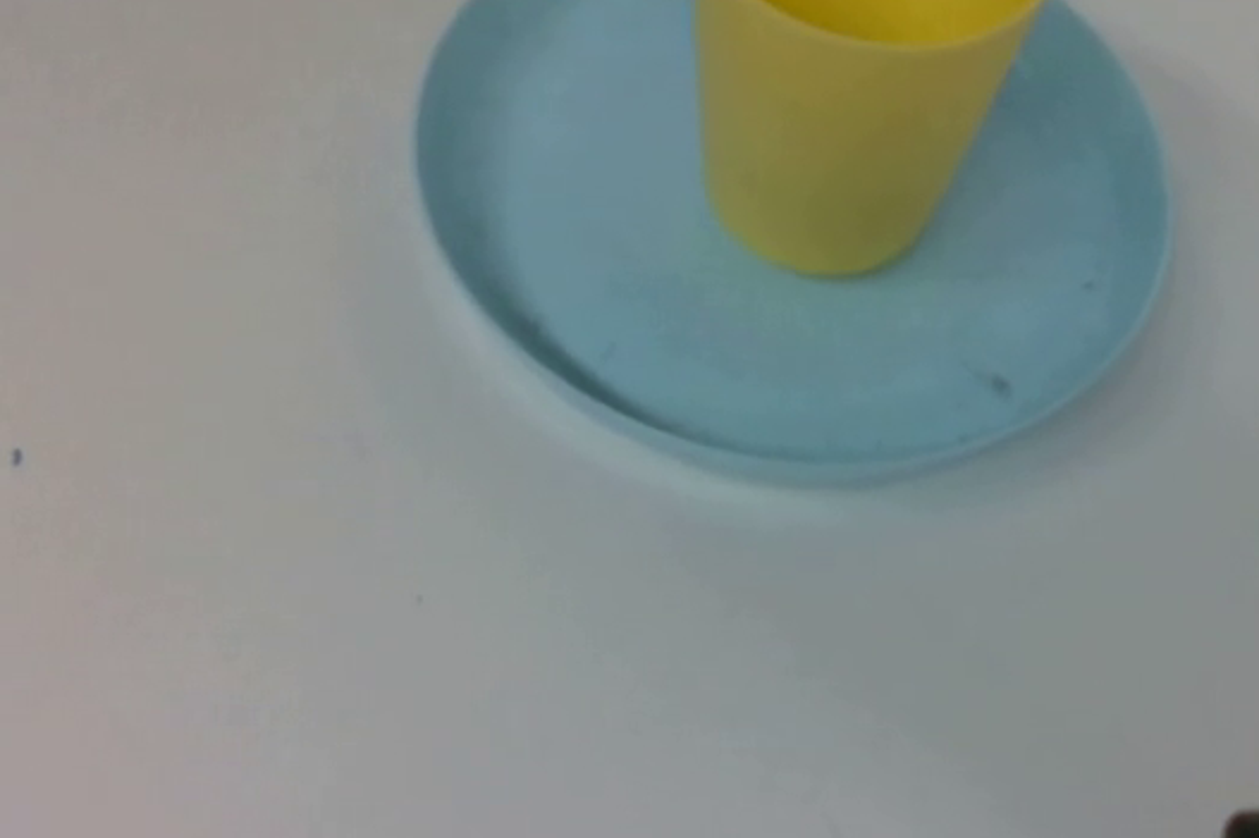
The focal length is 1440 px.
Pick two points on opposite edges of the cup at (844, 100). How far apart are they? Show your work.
True size ≈ 6.0 cm
Opposite edges: (701, 100), (992, 100)
Size in the image = 992 - 701 = 291 px
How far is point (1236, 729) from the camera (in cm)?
29.9
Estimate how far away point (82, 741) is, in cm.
27.7
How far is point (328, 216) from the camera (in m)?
0.337
